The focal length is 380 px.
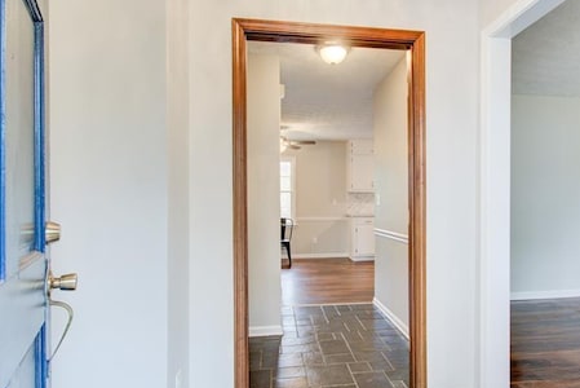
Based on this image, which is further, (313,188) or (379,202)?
(313,188)

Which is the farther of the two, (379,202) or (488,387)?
(379,202)

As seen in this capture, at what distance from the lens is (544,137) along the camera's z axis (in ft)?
14.1

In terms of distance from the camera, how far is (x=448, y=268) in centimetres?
211

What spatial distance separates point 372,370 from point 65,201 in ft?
7.09

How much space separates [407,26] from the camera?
2085 mm

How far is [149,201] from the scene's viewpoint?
1560 millimetres

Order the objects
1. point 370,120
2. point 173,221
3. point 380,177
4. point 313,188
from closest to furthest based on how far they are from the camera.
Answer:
point 173,221 → point 380,177 → point 370,120 → point 313,188

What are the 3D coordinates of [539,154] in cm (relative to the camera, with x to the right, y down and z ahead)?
(303, -48, 428)

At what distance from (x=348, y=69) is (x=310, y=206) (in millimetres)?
4849

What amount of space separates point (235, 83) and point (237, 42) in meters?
0.22

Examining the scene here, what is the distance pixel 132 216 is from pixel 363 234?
6411 millimetres

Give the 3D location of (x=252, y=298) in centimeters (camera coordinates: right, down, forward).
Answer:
(-32, 94, 347)

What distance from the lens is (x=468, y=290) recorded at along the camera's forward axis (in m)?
2.11

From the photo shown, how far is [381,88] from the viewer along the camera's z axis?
12.8ft

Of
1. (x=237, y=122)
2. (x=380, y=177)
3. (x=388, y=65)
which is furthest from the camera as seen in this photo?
(x=380, y=177)

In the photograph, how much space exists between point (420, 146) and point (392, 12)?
2.54 ft

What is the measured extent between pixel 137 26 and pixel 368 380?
7.80 feet

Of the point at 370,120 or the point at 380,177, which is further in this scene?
the point at 370,120

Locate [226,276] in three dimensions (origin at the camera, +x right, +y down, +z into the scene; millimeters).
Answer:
(-320, 431, 2033)

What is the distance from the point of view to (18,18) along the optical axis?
0.72 meters

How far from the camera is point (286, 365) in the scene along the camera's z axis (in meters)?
2.79

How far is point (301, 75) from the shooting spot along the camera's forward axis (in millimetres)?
3786
